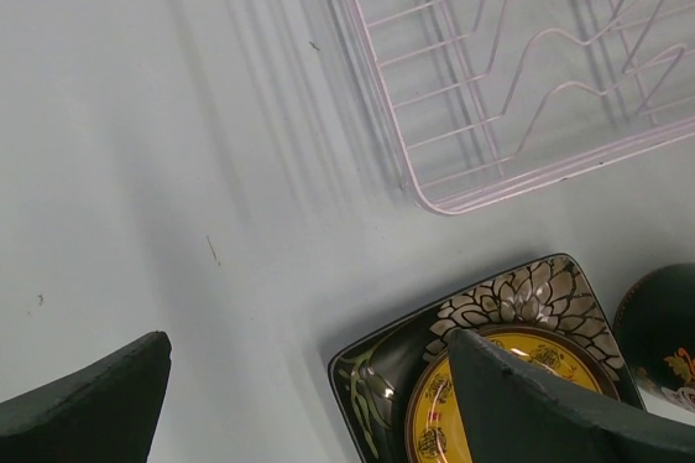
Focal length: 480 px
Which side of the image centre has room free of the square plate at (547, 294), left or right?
left
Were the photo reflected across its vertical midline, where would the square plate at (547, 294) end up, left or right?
left
